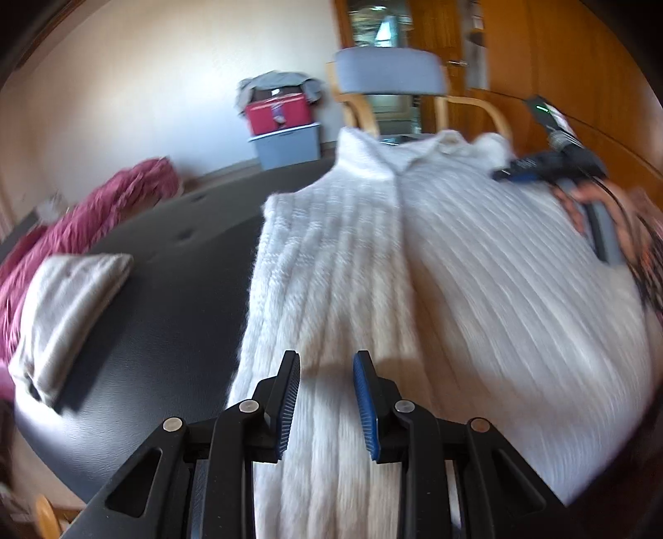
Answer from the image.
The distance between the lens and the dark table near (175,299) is 8.9 inches.
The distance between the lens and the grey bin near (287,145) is 71.3 inches.
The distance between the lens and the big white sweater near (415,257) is 7.7 inches.
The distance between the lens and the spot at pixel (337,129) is 82.7 inches.
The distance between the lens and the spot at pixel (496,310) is 5.8 inches.
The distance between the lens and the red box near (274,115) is 62.9 inches.
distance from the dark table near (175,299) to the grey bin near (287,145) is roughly 77.9 inches
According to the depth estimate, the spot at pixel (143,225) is 15.5 inches from the camera.
